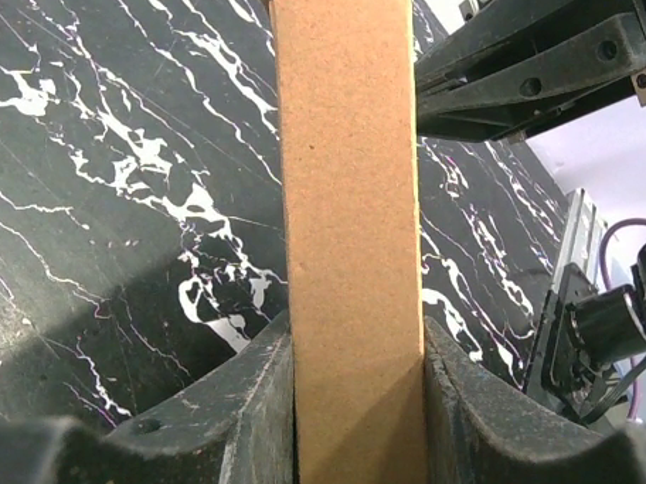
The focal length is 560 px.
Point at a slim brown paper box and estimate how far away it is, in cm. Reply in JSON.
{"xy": [340, 19], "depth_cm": 11.0}
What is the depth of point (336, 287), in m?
0.12
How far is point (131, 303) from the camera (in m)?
0.23
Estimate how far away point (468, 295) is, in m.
0.42
